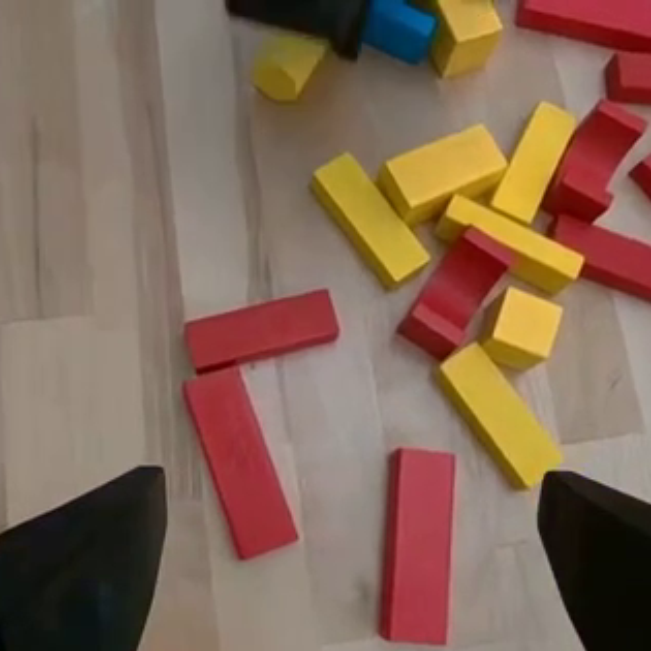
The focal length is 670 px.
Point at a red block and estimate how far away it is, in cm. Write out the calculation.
Pixel: (246, 484)
Opposite edges: (208, 375), (269, 551)
Size in pixels = √((269 − 208)² + (551 − 375)²) = 186 px
True size ≈ 8.9 cm
Depth = focal length × true size ÷ size in pixels = 670 × 8.9 ÷ 186 = 32.1 cm
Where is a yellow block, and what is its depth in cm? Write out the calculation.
Pixel: (494, 412)
Opposite edges: (476, 433), (520, 399)
Size in pixels = √((520 − 476)² + (433 − 399)²) = 56 px
True size ≈ 2.8 cm
Depth = focal length × true size ÷ size in pixels = 670 × 2.8 ÷ 56 = 33.5 cm
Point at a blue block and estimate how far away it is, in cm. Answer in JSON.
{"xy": [408, 44], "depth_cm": 38.0}
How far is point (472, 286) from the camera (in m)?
0.349
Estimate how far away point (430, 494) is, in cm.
32.5
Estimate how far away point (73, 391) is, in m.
0.336
